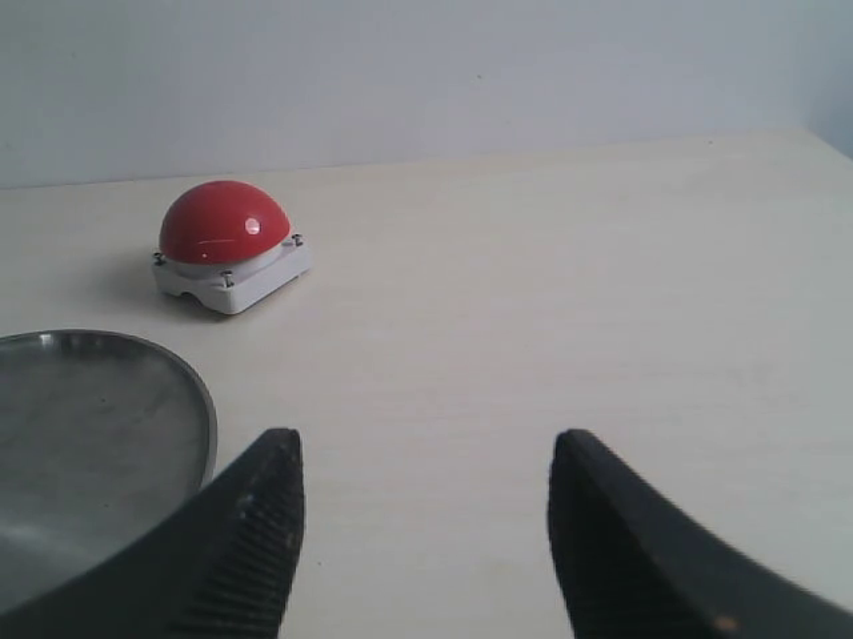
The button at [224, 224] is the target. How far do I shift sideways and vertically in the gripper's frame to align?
0.127 metres to the left / 0.034 metres down.
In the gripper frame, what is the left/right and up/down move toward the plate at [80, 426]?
0.188 metres to the left / 0.125 metres down.
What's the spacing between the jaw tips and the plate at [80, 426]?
0.315 metres.
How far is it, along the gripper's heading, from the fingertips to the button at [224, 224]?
0.319 metres.
